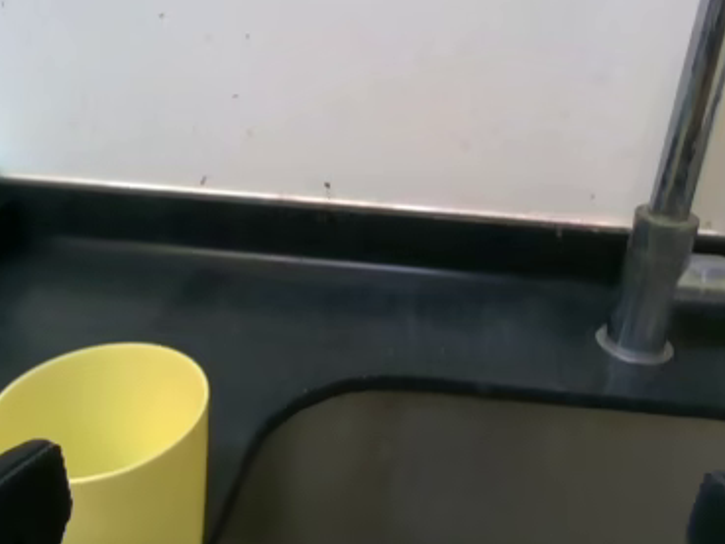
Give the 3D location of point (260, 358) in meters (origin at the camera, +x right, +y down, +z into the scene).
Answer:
(-0.062, 0.053, 0.394)

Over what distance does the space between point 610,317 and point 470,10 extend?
0.748 ft

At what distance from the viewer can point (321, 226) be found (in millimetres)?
497

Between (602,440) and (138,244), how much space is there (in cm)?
37.2

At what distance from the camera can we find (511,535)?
34.4cm

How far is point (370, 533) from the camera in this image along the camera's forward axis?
0.346 metres

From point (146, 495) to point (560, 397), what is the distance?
0.798ft

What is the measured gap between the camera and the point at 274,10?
454mm

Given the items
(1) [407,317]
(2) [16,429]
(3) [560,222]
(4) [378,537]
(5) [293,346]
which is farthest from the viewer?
(3) [560,222]

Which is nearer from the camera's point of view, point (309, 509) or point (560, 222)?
point (309, 509)

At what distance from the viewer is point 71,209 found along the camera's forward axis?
1.697 ft

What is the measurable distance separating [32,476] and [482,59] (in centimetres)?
42.4

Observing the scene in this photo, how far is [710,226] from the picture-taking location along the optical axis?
0.482 m

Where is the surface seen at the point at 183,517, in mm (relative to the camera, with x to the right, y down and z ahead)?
(-66, 91, 240)

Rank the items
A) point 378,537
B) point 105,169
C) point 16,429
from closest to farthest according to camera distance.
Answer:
point 16,429, point 378,537, point 105,169

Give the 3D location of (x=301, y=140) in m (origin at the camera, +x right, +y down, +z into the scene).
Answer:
(-0.046, -0.100, 0.490)

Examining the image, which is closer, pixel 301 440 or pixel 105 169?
pixel 301 440

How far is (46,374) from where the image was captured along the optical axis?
9.77 inches

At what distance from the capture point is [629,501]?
365mm

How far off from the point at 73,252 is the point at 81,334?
4.85 inches

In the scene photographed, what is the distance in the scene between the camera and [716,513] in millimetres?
90

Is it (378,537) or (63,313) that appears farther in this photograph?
(63,313)

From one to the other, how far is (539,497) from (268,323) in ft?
0.654
